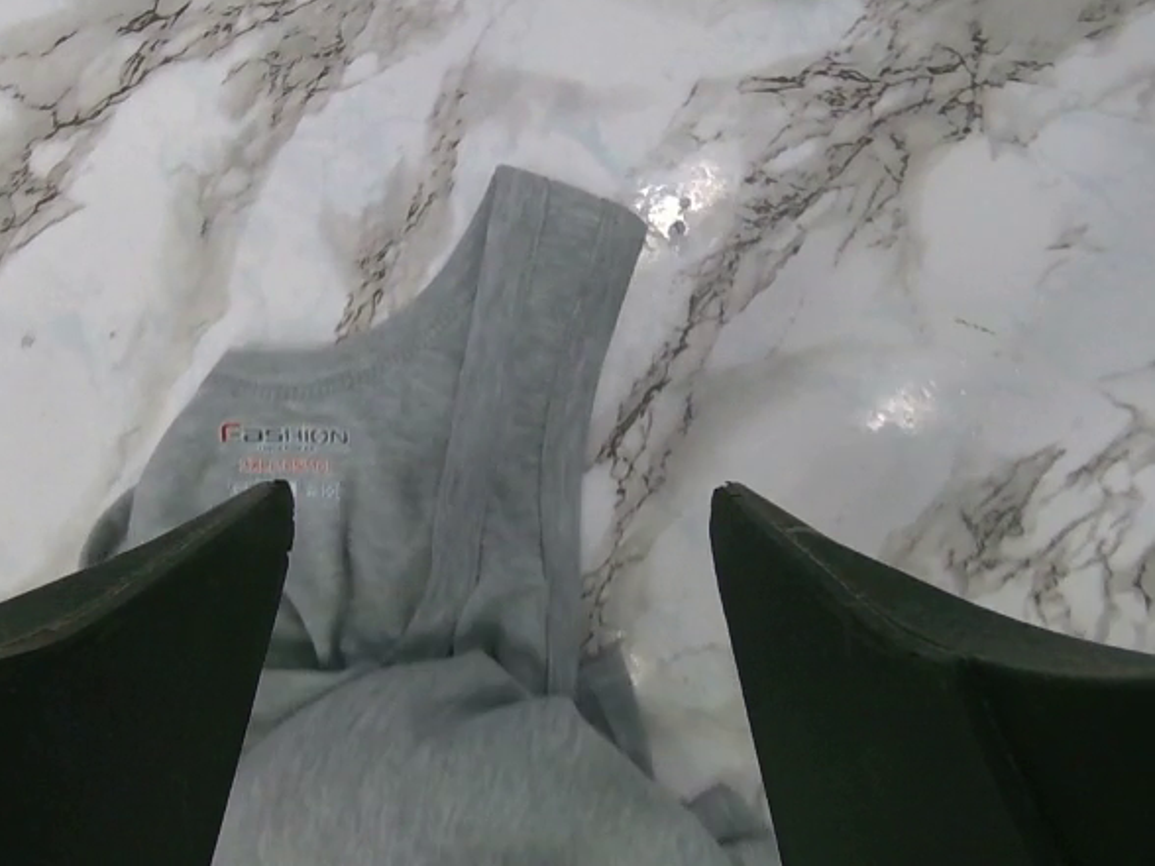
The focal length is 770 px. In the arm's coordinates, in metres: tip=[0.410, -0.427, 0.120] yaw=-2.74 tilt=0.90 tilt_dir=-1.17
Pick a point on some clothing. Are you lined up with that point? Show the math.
Clothing: at (419, 737)
Where the gripper would land if lowered vertically: (512, 470)
Gap right in the image ≈ -0.023 m
Gap up in the image ≈ -0.066 m
Image right, in the arm's axes = (cos(yaw), sin(yaw)) = (cos(-2.74), sin(-2.74)) = (-0.920, -0.391)
Image up, in the arm's axes = (-sin(yaw), cos(yaw)) = (0.391, -0.920)
Move = gap right · image right + gap up · image up = -0.023 · (-0.920, -0.391) + (-0.066) · (0.391, -0.920) = (-0.005, 0.070) m
New position = tip + move = (0.410, -0.427) + (-0.005, 0.070) = (0.405, -0.357) m
Distance to move = √((-0.005)² + 0.070²) = 0.070 m
Lined up (within 0.02 m)? 0.070 ≥ 0.02, so no
